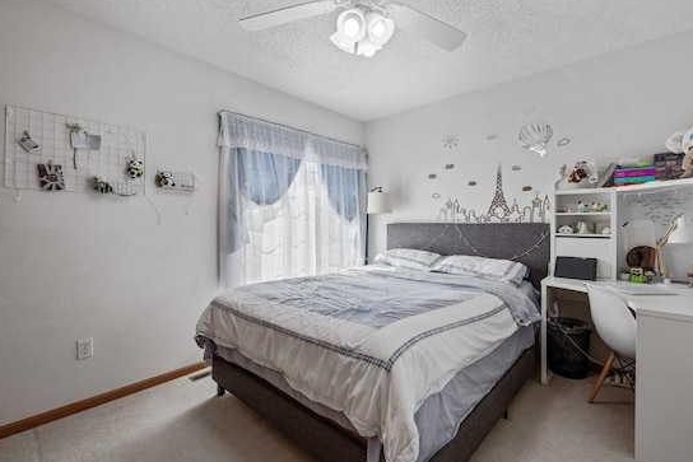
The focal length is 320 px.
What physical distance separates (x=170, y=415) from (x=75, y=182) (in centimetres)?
165

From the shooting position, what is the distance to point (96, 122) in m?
2.25

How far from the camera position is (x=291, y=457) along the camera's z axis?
1.69 meters

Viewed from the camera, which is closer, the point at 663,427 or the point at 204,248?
the point at 663,427

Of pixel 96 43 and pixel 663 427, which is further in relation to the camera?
pixel 96 43

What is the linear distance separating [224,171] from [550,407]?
3.09 m

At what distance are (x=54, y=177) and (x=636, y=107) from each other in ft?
13.7

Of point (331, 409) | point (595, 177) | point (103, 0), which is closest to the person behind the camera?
point (331, 409)

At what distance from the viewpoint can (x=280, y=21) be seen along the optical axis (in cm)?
171

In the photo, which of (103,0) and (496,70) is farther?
(496,70)

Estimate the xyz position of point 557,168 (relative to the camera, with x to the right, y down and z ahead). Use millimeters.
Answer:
(1895, -564, 2747)

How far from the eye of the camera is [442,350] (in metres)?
1.39

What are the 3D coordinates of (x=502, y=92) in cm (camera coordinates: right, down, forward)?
(156, -139, 305)

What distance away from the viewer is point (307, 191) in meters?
3.60

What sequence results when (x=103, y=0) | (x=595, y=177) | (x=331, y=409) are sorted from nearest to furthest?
1. (x=331, y=409)
2. (x=103, y=0)
3. (x=595, y=177)

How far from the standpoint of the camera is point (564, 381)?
242 cm

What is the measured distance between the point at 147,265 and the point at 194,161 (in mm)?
926

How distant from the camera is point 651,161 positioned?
2.28m

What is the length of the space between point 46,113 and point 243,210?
4.75 feet

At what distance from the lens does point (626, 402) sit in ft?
6.86

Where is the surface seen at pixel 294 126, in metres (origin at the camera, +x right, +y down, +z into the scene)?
(-0.56, -1.16, 3.49)

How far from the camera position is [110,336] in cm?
233

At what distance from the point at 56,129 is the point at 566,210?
3828mm
